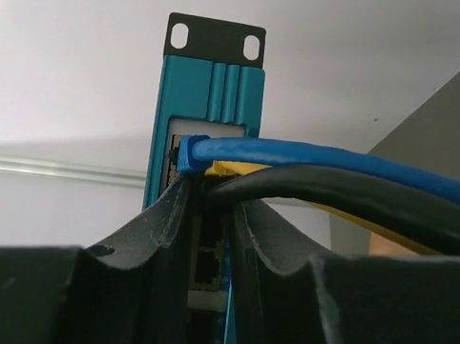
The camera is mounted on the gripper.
What's the range from the camera to the port at pixel (202, 321)? No need to be exact.
Answer: 14 cm.
